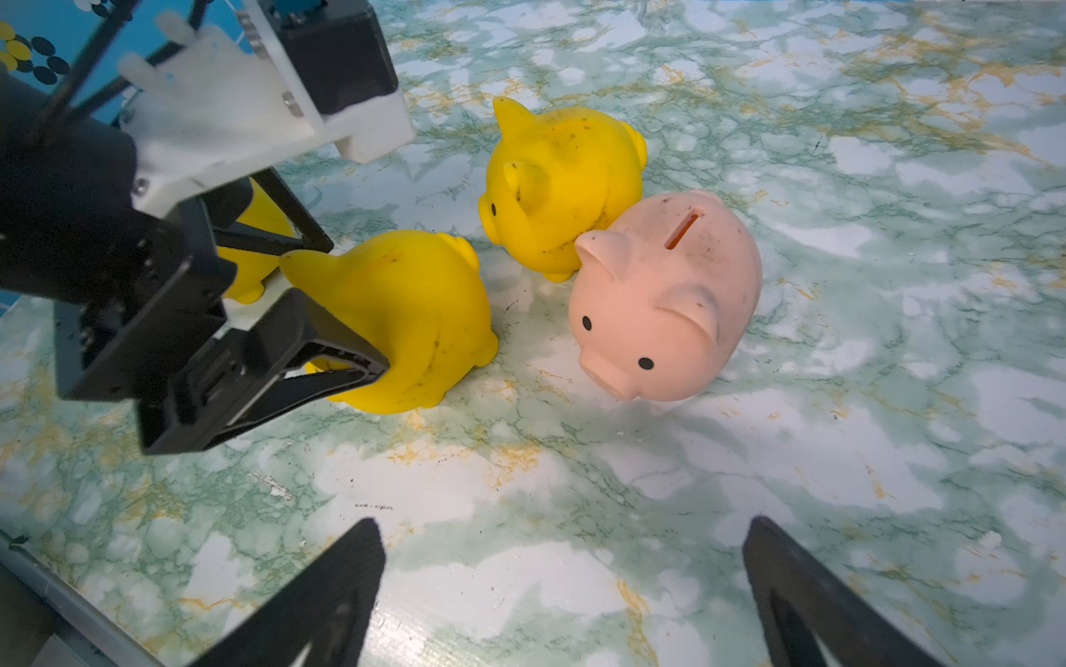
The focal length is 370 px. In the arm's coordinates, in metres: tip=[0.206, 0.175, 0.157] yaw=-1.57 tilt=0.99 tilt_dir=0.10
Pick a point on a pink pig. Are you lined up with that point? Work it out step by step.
Pink pig: at (664, 300)
Going straight down, the gripper lands at: (590, 547)
Error right in the image ≈ 0.044 m
Error up in the image ≈ 0.093 m
Image right, in the arm's axes = (cos(yaw), sin(yaw)) = (cos(-1.57), sin(-1.57)) = (0.001, -1.000)
Image up, in the arm's axes = (-sin(yaw), cos(yaw)) = (1.000, 0.001)
Move = error right * image right + error up * image up = 0.044 * (0.001, -1.000) + 0.093 * (1.000, 0.001) = (0.093, -0.044) m
New position = tip + move = (0.206, 0.175) + (0.093, -0.044) = (0.299, 0.131) m
Distance to move = sqrt(0.093^2 + (-0.044)^2) = 0.103 m
Lined up (within 0.02 m)? 0.103 >= 0.02, so no
